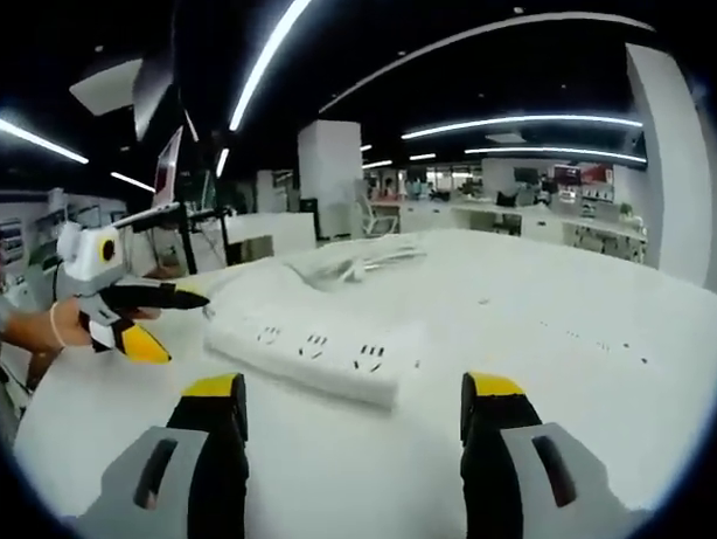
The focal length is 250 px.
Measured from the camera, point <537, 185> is 3.6 metres away.
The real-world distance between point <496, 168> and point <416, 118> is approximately 1.9 metres.
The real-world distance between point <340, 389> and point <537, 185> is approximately 5.1 metres.
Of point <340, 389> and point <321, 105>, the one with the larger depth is point <321, 105>.
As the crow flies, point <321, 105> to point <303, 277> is 4.4 metres.
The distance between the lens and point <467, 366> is 0.2 metres.
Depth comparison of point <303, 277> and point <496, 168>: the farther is point <496, 168>.
